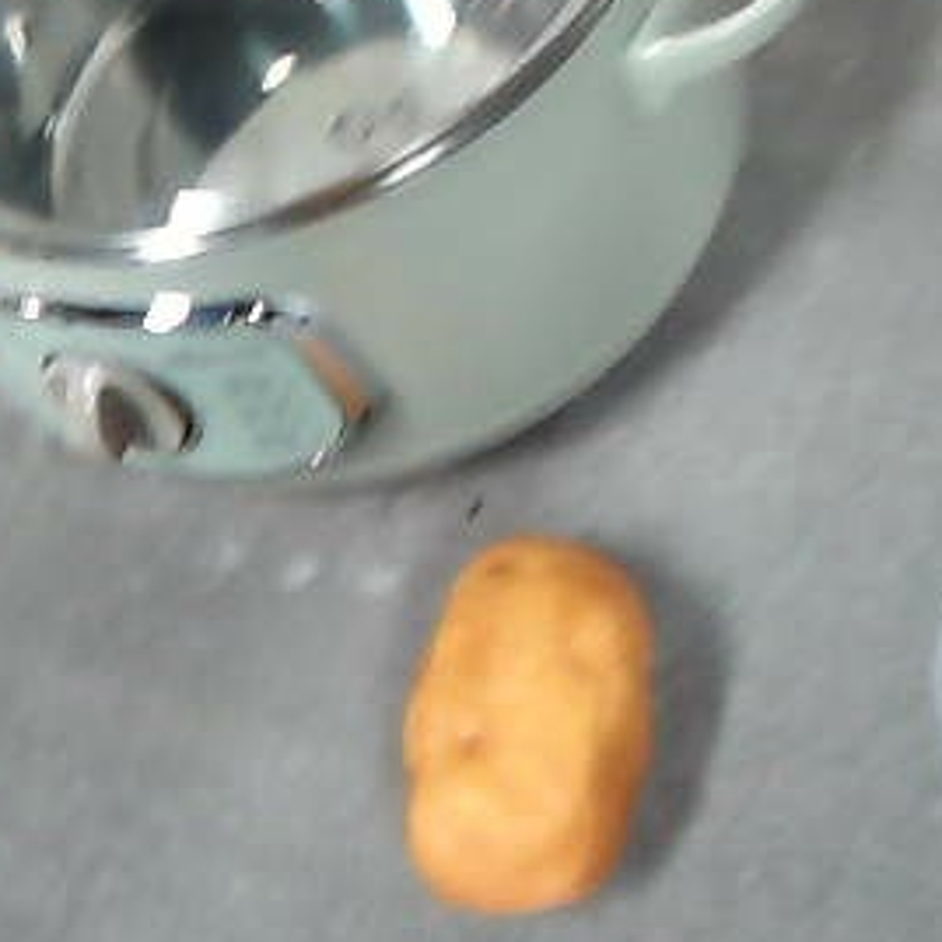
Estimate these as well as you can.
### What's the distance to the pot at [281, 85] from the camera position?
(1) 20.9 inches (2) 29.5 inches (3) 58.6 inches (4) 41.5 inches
1

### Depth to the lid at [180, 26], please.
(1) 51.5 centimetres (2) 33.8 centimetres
1

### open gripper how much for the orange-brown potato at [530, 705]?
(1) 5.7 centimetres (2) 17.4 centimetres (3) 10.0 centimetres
1

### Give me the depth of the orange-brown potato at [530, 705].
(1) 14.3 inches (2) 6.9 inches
1

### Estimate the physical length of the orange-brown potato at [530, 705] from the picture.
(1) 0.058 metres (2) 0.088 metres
2

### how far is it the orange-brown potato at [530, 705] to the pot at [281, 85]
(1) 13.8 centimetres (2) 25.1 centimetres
2

